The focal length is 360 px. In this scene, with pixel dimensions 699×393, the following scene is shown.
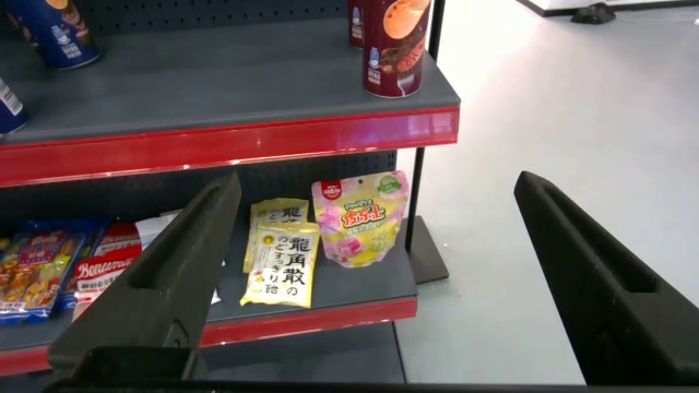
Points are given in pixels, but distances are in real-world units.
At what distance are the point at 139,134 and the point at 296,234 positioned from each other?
0.45m

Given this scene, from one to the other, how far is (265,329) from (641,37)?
11.145ft

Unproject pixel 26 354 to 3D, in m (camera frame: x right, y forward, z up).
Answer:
(-0.570, 0.639, -0.272)

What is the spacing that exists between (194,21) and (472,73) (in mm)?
2069

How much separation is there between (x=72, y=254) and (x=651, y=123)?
266.5 cm

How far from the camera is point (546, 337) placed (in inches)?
48.47

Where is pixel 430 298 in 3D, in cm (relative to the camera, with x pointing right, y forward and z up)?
(29.3, 131.0, -36.1)

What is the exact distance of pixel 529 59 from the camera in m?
2.44

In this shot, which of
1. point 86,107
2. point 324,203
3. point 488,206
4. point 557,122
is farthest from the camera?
point 557,122

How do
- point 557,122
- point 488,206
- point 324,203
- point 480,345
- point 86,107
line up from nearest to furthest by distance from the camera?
1. point 86,107
2. point 324,203
3. point 480,345
4. point 488,206
5. point 557,122

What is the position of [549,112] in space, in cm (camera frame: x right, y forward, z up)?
(114.2, 206.0, 49.4)

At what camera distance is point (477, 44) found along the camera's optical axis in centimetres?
253.5

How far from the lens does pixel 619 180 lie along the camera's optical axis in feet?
5.70

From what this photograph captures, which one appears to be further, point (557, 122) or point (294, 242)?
point (557, 122)

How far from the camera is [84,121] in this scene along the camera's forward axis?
1.216 ft

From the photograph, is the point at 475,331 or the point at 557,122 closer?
the point at 475,331

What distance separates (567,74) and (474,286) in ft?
5.82

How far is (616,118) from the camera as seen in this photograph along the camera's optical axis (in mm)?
2052

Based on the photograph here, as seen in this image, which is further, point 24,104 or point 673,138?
point 673,138

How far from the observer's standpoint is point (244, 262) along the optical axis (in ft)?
2.48

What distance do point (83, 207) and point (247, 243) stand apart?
15.14 inches

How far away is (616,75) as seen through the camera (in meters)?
2.34

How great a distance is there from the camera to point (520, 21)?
2.79 m
